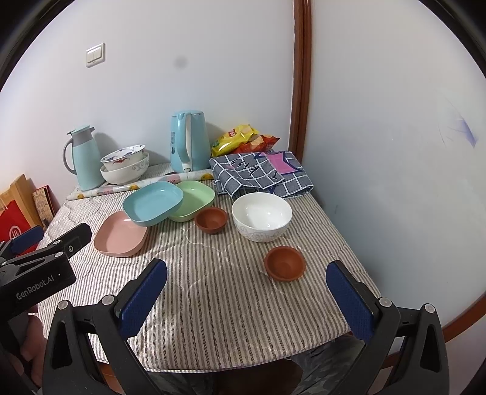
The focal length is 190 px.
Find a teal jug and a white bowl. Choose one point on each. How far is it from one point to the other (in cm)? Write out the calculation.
Teal jug: at (88, 179), depth ≈ 51.3 cm
White bowl: at (262, 215), depth ≈ 42.2 cm
Difference in the image plane ≈ 64.6 cm
Depth difference = 51.3 − 42.2 = 9.1 cm
Total distance = √(difference in the image plane² + depth difference²) = √(64.6² + 9.1²) = 65.2 cm
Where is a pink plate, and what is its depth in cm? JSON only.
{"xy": [118, 238], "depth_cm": 37.0}
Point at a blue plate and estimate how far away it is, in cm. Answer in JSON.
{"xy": [154, 202], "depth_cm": 42.8}
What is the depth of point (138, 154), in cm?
54.3
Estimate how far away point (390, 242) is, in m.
0.371
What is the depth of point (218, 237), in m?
0.397
